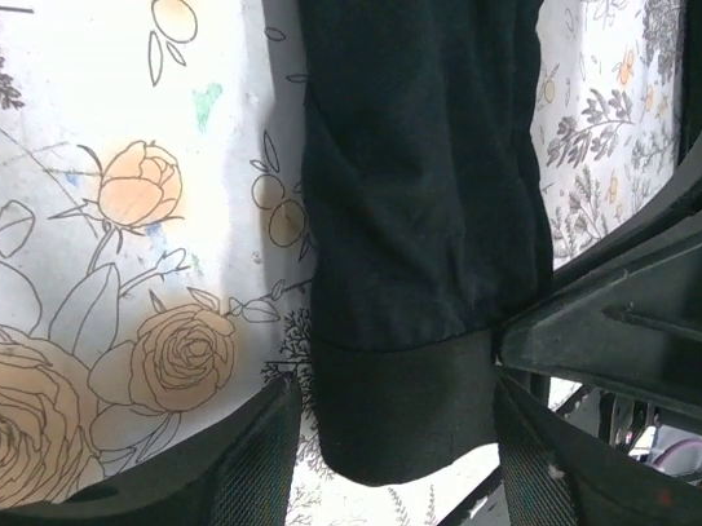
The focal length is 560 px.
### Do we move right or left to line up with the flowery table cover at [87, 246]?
left

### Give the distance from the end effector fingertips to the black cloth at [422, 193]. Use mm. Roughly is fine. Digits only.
51

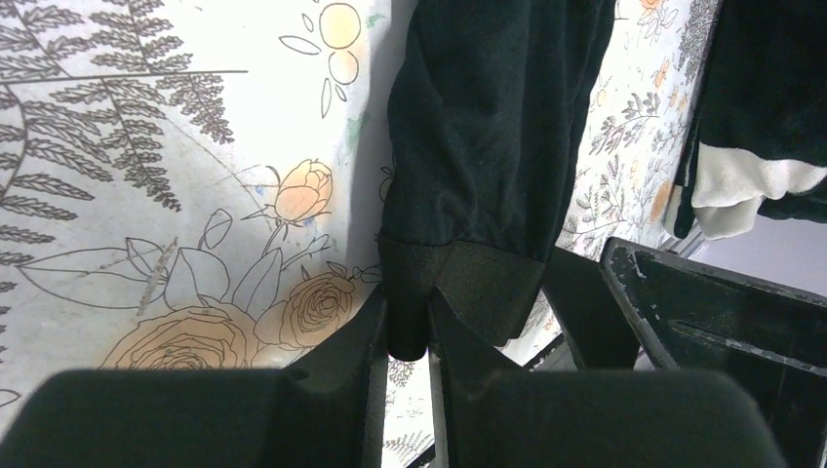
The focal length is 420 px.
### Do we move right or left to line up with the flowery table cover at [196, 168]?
left

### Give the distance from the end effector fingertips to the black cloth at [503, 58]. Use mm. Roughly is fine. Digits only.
83

